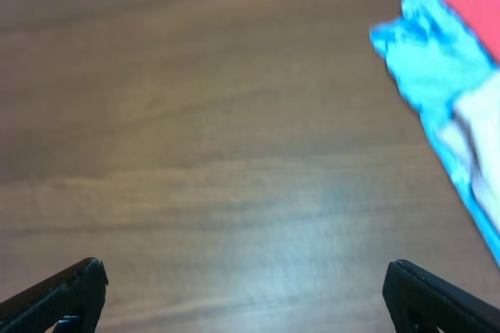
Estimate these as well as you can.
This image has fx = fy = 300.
<question>gripper-frame offset to the light blue garment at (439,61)? A rough figure will do. Use a full sentence.</question>
<answer>Go 25 cm to the right, 3 cm up and 34 cm forward.</answer>
